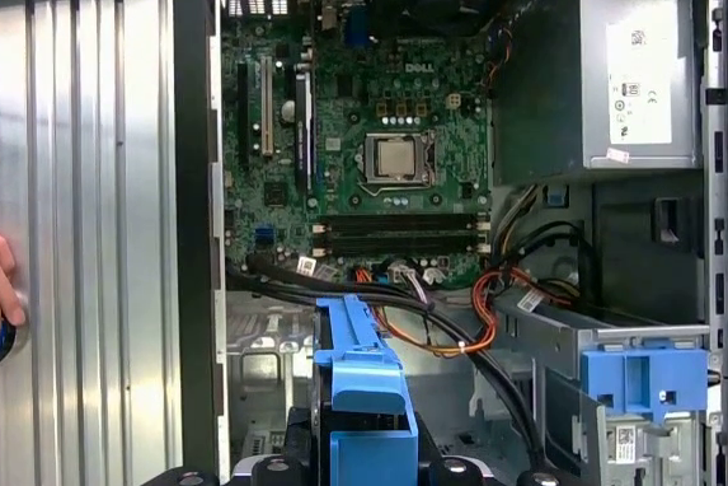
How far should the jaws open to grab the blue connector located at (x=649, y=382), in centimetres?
~4.3 centimetres
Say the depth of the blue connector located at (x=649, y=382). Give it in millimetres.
~316 millimetres
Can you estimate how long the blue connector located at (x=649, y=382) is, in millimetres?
~84 millimetres
